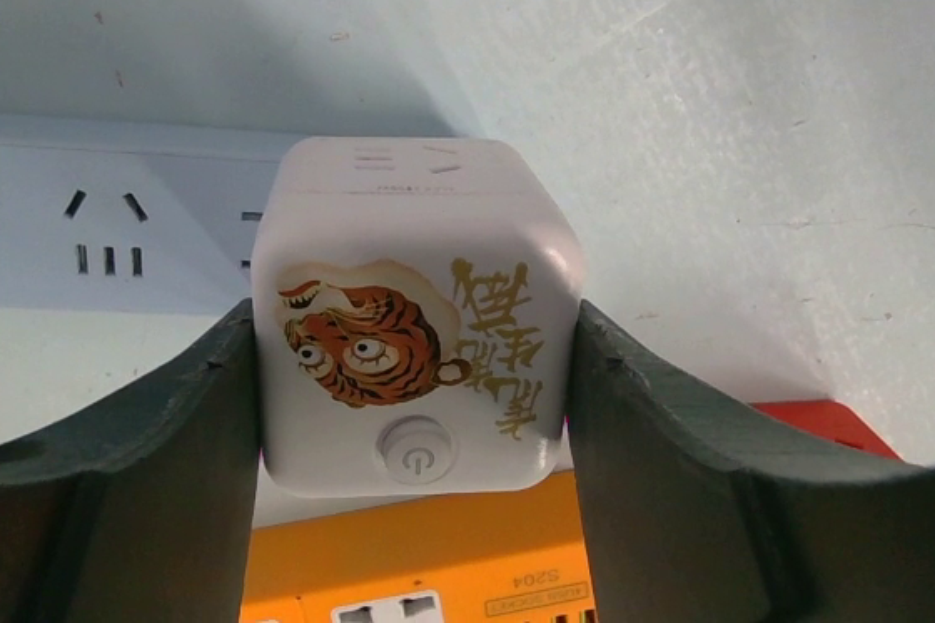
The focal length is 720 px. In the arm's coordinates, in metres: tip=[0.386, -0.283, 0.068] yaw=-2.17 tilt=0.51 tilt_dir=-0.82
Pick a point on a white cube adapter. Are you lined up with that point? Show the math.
White cube adapter: at (416, 251)
Where the gripper would land: (426, 314)
Gap right in the image ≈ -0.004 m
Gap up in the image ≈ 0.026 m
Image right, in the arm's axes = (cos(yaw), sin(yaw)) = (cos(-2.17), sin(-2.17)) = (-0.564, -0.826)
Image up, in the arm's axes = (-sin(yaw), cos(yaw)) = (0.826, -0.564)
Move = gap right × image right + gap up × image up = -0.004 × (-0.564, -0.826) + 0.026 × (0.826, -0.564) = (0.024, -0.011) m
Goal = tip + move = (0.386, -0.283) + (0.024, -0.011) = (0.410, -0.294) m
Length of the move = √(0.024² + (-0.011)²) = 0.026 m
Lined up (within 0.02 m)? 0.026 ≥ 0.02, so no
